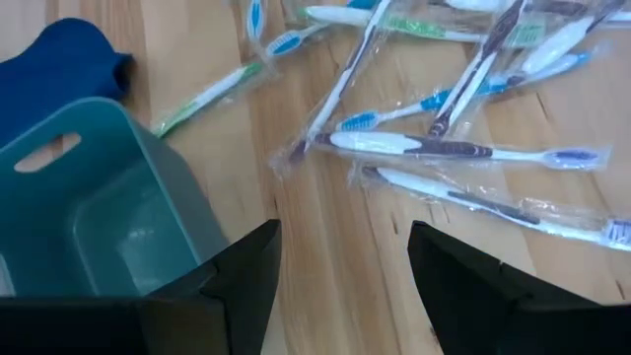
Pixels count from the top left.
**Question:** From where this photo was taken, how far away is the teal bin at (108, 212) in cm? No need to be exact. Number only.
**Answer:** 26

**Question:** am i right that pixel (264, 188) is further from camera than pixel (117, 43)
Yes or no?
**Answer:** No.

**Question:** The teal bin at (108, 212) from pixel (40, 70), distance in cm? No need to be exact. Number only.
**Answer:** 16

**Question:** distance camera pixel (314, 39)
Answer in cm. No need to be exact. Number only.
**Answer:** 26

